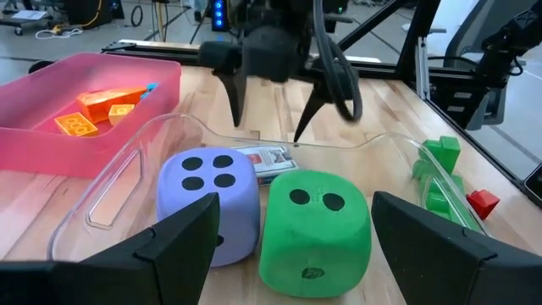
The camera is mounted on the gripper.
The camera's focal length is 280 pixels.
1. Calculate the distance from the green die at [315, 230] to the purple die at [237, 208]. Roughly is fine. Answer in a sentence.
The segment joining the green die at [315, 230] and the purple die at [237, 208] has a length of 64 millimetres.
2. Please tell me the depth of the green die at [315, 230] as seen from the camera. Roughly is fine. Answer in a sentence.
The estimated depth of the green die at [315, 230] from the camera is 188 millimetres.
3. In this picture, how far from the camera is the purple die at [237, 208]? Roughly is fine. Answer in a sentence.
Measured from the camera, the purple die at [237, 208] is 216 millimetres away.
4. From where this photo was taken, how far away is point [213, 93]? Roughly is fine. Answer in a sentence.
Point [213, 93] sits 559 millimetres from the camera.
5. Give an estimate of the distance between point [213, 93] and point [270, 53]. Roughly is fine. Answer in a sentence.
In the real scene, point [213, 93] and point [270, 53] are separated by 341 millimetres, point to point.
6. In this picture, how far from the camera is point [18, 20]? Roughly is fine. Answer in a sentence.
In camera coordinates, point [18, 20] has a depth of 3374 millimetres.
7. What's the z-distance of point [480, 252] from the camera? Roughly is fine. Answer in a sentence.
From the viewpoint of this photo, point [480, 252] is 61 millimetres away.
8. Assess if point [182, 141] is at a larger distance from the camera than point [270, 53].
yes
